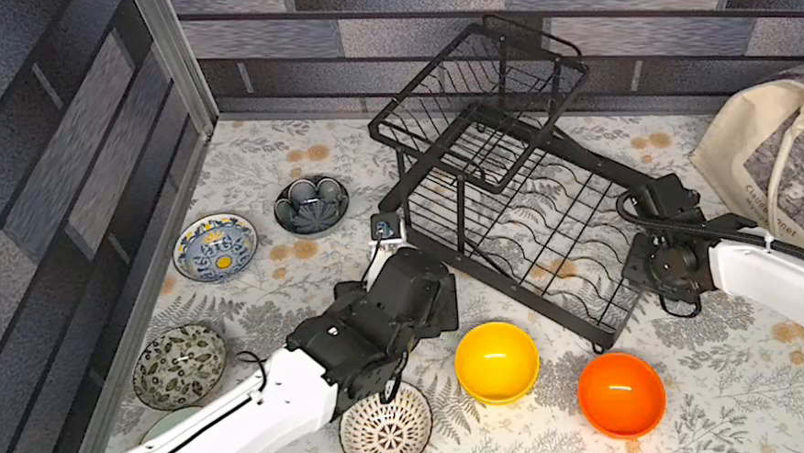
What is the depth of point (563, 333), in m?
0.959
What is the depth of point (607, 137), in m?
1.213
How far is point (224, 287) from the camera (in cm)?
100.7
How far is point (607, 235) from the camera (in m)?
1.070
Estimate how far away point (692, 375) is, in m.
0.922
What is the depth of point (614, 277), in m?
1.017
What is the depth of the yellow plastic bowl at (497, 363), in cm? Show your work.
Edge pixels: (454, 363), (540, 363)
Actual size ≈ 11.5 cm
Apparent size = 540 - 454 = 86 px
Focal length ≈ 670 px
Depth = focal length * actual size / apparent size = 670 * 11.5 / 86 = 89.6 cm
